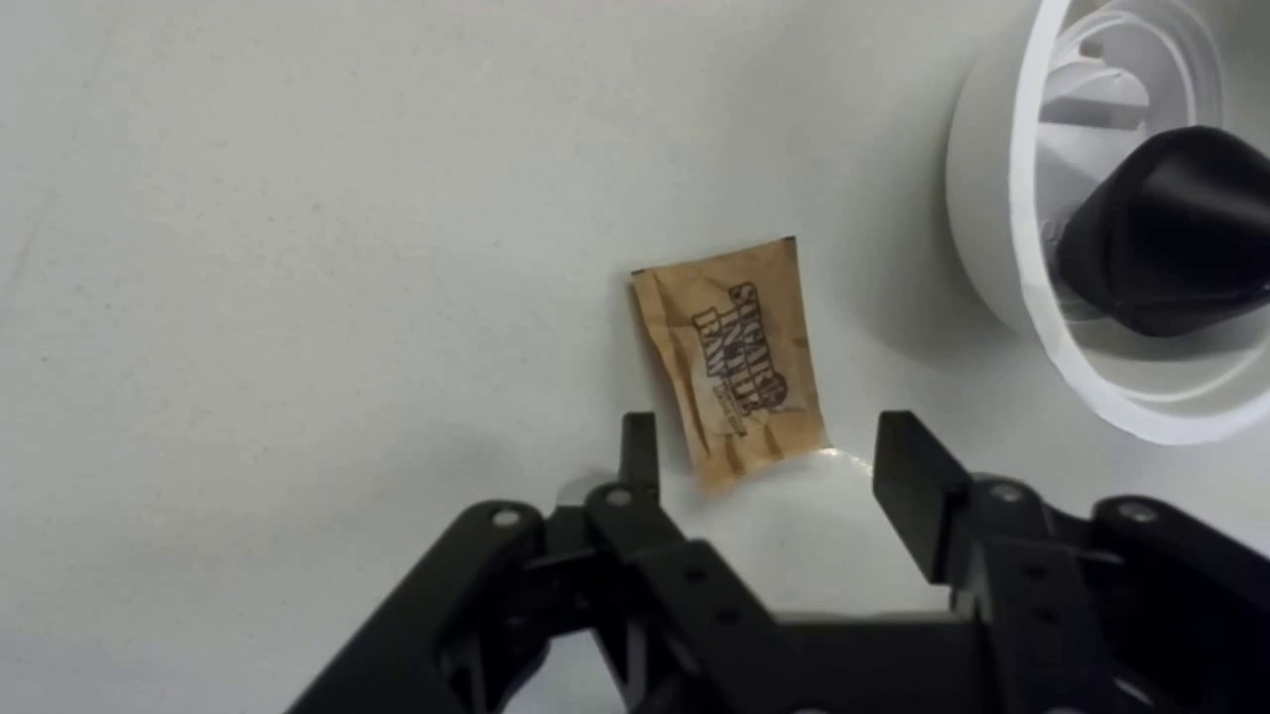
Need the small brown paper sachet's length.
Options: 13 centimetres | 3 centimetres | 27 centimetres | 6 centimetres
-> 6 centimetres
